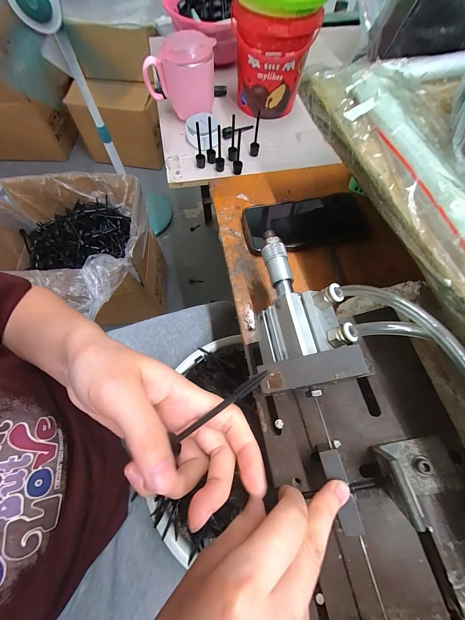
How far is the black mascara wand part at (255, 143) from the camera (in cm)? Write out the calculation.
Opposite edges: (258, 110), (253, 157)
Physical span ≈ 7.5 cm
Span in pixels = √((258 − 253)² + (157 − 110)²) = 47 px
Focal length ≈ 240 px
Depth = focal length × physical span / span in pixels = 240 × 7.5 / 47 = 38.3 cm
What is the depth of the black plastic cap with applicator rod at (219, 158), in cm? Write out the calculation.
Opposite edges: (219, 124), (219, 172)
Physical span ≈ 7.2 cm
Span in pixels = 172 − 124 = 48 px
Depth = focal length × physical span / span in pixels = 240 × 7.2 / 48 = 36.0 cm
